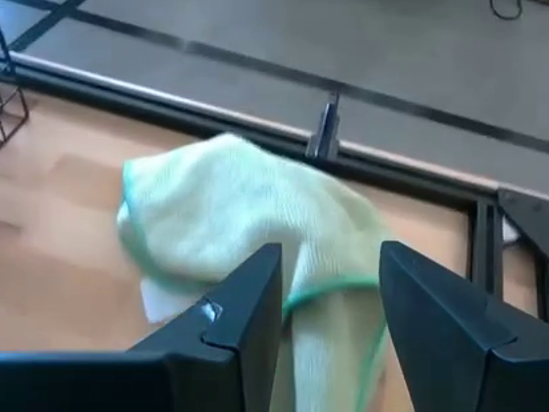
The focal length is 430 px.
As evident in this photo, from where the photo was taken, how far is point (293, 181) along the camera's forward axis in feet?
0.88

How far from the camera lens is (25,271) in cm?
31.5

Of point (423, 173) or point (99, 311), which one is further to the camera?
point (423, 173)

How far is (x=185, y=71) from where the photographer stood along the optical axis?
1649 millimetres

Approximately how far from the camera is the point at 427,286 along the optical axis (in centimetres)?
7.9

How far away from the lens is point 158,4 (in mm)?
1873

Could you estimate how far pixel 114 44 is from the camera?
171.1cm

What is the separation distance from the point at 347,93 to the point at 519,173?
687 mm

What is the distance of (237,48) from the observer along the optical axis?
5.729 ft

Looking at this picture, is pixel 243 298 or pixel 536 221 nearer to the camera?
pixel 243 298

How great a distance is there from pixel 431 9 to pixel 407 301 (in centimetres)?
226.3

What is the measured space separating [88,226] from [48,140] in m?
0.10

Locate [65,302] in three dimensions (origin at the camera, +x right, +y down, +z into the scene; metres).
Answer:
(-0.141, 0.065, 0.304)

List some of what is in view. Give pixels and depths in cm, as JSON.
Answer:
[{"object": "pale sage green microfiber towel", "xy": [257, 214], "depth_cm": 25.4}]

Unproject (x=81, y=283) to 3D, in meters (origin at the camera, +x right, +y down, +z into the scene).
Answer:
(-0.134, 0.054, 0.312)

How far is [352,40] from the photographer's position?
6.005 feet

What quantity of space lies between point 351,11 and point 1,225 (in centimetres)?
193.2
